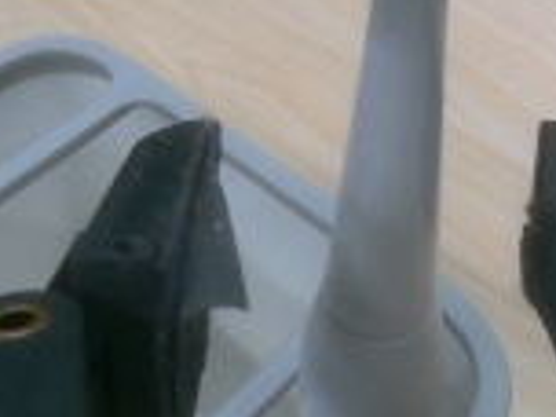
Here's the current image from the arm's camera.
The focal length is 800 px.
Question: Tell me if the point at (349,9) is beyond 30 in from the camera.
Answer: no

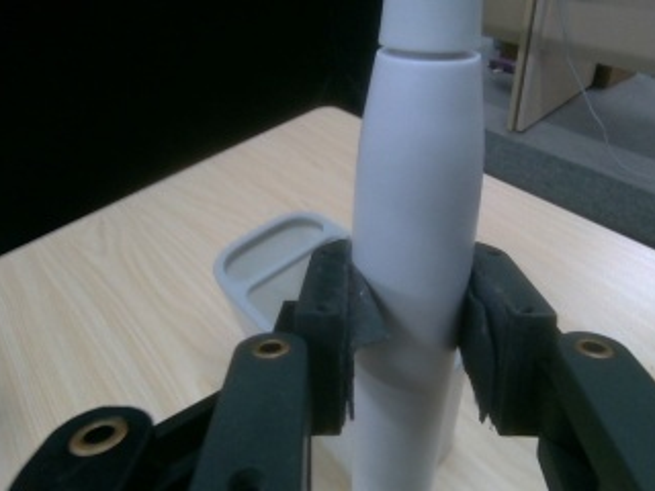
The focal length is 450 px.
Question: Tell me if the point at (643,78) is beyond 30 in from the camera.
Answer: yes

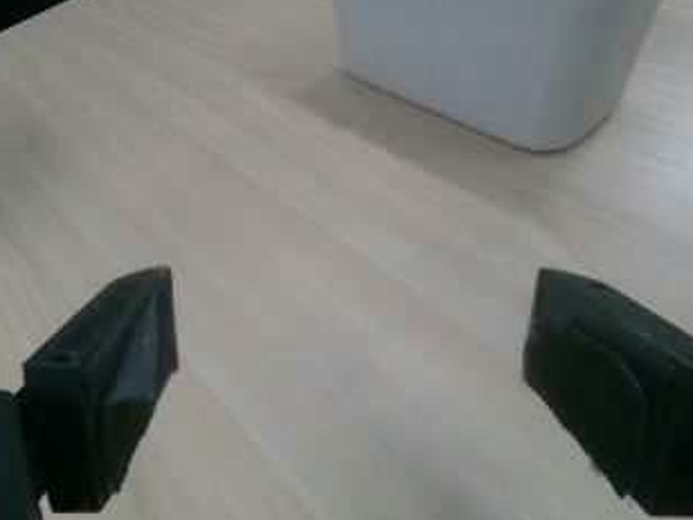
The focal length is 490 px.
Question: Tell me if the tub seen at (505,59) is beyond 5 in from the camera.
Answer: yes

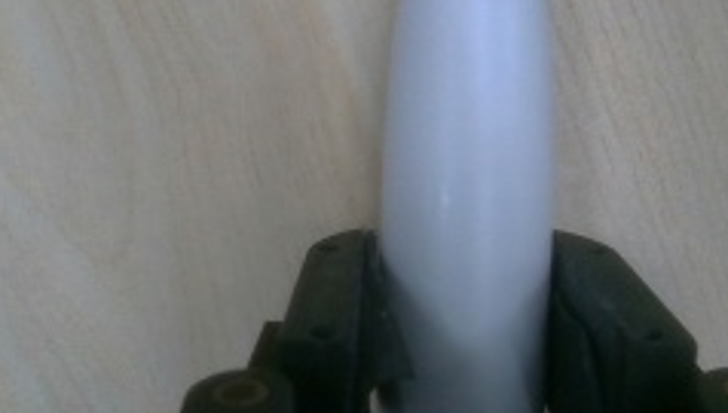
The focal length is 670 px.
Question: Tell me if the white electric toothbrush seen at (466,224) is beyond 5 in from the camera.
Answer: no

